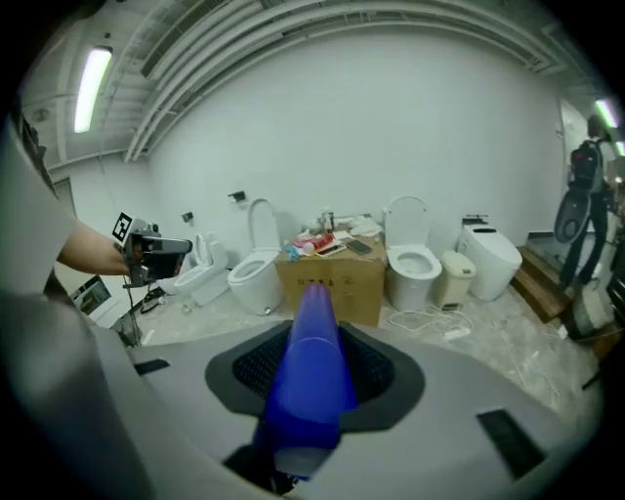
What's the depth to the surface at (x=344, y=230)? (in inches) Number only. 40.6
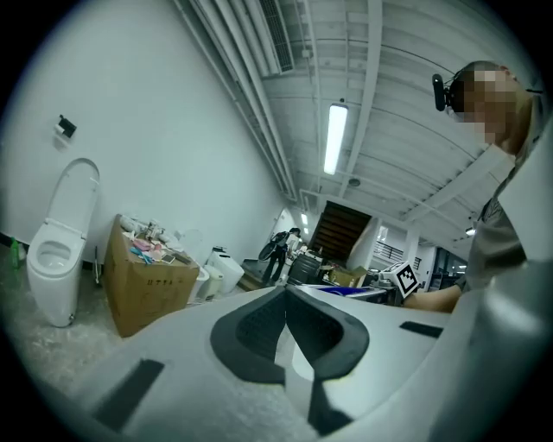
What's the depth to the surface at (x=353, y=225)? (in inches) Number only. 133.4
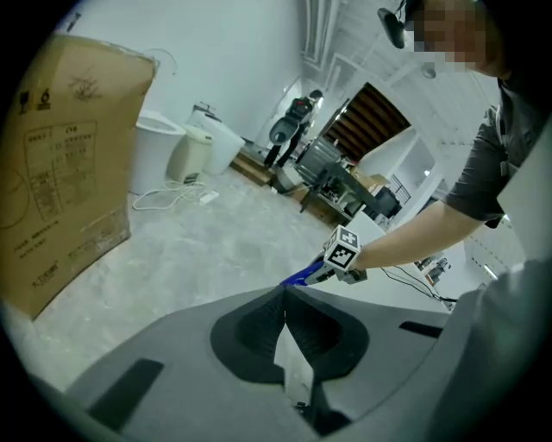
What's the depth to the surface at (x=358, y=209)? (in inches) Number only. 89.3
